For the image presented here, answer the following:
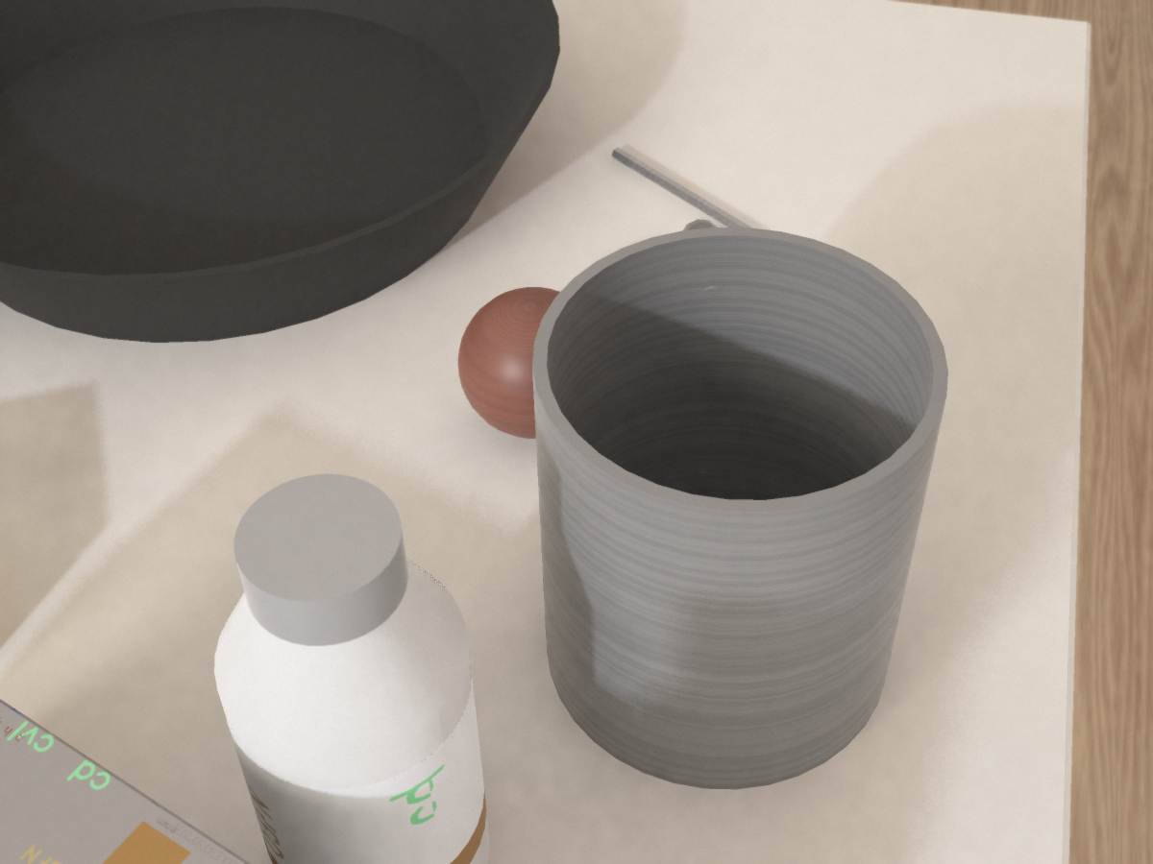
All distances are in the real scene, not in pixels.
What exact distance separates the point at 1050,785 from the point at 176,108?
0.378 meters

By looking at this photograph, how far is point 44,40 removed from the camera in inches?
23.10

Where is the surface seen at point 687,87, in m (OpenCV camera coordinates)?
(0.041, -0.126, 0.576)

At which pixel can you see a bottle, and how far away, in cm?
(349, 685), 28.5 cm

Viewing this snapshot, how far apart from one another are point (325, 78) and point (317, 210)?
7.9 centimetres

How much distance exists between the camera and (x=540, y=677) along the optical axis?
395 mm

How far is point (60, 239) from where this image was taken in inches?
20.22

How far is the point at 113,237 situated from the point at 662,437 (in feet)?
0.709

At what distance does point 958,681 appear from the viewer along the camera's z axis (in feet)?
1.286

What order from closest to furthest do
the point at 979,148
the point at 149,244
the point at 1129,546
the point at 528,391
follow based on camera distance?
the point at 528,391, the point at 149,244, the point at 979,148, the point at 1129,546

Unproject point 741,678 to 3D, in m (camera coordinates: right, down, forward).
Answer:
(0.036, 0.053, 0.339)

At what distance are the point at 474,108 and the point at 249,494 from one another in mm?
189

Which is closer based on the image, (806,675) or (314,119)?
(806,675)

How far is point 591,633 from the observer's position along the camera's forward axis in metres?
0.350

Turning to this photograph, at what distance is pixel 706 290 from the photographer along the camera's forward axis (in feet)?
1.213

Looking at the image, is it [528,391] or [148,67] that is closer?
[528,391]

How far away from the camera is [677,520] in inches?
12.03

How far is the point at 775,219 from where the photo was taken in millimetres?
521
